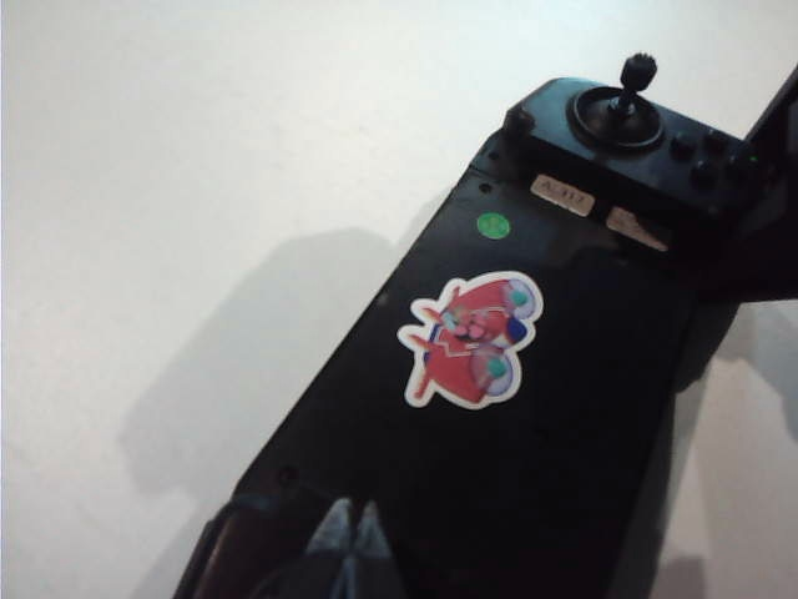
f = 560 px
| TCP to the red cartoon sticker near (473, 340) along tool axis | 6.0cm |
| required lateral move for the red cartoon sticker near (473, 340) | right |
